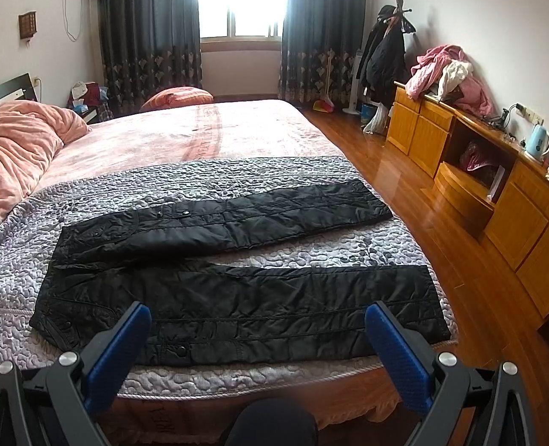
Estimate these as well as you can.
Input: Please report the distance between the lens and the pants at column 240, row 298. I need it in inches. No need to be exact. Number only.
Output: 20
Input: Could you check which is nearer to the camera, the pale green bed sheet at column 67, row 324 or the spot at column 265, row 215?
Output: not visible
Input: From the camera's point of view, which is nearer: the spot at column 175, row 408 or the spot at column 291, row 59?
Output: spot at column 175, row 408
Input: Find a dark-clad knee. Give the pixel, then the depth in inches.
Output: column 269, row 434, 11 inches
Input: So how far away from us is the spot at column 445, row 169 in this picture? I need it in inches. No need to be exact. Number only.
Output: 65
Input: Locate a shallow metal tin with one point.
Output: not visible
